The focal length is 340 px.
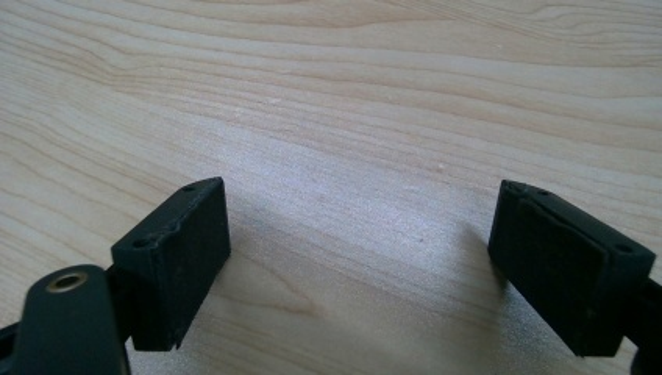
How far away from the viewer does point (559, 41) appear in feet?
0.472

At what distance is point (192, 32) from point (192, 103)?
41 millimetres

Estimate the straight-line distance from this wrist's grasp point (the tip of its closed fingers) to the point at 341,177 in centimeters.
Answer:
1.1

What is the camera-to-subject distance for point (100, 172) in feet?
0.373

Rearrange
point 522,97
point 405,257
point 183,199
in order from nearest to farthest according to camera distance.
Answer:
point 183,199 → point 405,257 → point 522,97

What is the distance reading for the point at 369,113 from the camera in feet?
0.413

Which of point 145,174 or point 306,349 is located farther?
point 145,174

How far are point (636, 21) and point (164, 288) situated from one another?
20.9 cm

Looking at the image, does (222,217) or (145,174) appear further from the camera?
(145,174)

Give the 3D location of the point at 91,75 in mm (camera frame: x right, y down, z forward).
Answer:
(-95, -44, 134)

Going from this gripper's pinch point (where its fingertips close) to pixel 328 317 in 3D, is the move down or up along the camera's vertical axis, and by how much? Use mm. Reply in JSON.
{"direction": "down", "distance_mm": 29}

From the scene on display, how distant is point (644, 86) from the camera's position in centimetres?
13.3

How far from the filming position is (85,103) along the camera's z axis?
127 millimetres

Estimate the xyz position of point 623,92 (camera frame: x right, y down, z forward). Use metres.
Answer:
(0.114, -0.037, 0.131)

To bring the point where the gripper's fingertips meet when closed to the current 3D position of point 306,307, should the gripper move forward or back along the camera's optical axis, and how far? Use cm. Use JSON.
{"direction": "back", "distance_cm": 1.8}

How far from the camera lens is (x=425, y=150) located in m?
0.118

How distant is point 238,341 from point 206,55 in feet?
0.362

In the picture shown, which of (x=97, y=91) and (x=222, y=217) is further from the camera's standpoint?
(x=97, y=91)

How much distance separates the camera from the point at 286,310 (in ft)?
0.309

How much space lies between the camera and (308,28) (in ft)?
0.481

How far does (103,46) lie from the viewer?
141 millimetres

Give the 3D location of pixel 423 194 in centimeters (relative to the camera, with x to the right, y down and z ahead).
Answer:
(3.0, 0.2, 11.1)

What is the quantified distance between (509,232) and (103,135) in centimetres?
13.4

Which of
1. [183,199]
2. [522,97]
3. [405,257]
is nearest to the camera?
[183,199]

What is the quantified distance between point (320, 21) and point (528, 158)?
102mm

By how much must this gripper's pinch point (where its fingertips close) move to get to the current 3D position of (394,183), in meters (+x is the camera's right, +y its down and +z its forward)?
(0.012, -0.008, 0.000)
